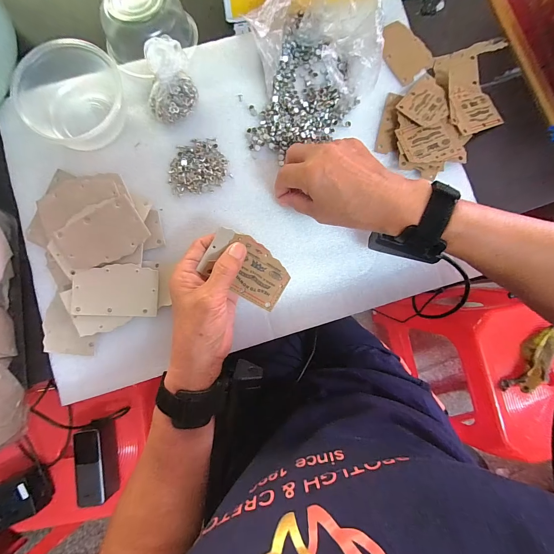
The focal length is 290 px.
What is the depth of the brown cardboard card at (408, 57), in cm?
36.2
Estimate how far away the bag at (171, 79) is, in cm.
32.4
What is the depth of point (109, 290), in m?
0.31
